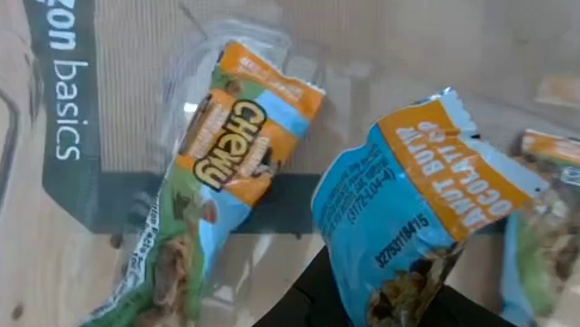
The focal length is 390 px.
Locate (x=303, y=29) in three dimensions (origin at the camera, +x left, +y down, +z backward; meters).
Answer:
(-0.006, -0.053, -0.157)

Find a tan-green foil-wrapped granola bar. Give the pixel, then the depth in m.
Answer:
[556,219], 0.151 m

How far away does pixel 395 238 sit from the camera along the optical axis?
0.06 meters

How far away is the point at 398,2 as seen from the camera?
15.8cm

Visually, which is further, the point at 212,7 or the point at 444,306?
the point at 212,7

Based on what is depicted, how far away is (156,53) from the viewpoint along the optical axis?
0.15 m

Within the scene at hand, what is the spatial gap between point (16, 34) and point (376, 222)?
15.6 cm

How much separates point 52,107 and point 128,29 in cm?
4.2

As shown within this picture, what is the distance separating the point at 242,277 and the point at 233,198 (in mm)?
49

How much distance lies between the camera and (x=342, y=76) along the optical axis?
0.524 feet

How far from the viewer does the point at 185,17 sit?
6.06 inches

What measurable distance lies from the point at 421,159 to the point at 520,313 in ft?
0.46

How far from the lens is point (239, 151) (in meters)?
0.14

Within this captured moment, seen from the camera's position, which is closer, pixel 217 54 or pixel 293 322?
pixel 293 322

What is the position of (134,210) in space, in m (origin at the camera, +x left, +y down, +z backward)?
(0.063, 0.019, -0.160)

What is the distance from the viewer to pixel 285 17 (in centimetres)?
15.6

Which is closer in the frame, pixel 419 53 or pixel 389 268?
pixel 389 268

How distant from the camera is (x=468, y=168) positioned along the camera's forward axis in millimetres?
60
